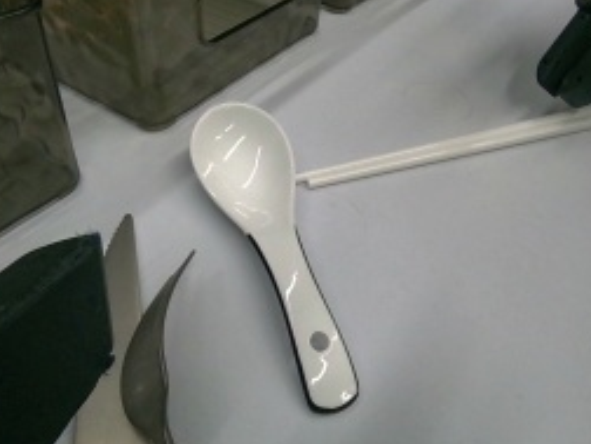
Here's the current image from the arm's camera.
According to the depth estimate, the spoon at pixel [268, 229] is 8.2 in from the camera.
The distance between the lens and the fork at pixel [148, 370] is 6.4 in.
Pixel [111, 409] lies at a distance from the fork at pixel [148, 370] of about 0.6 in.
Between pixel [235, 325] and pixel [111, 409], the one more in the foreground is pixel [111, 409].
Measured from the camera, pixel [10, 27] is 6.3 in away.
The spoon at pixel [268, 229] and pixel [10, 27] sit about 4.4 in from each other.
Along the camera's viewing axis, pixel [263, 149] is 9.0 in out.
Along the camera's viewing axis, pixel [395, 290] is 7.7 in out.
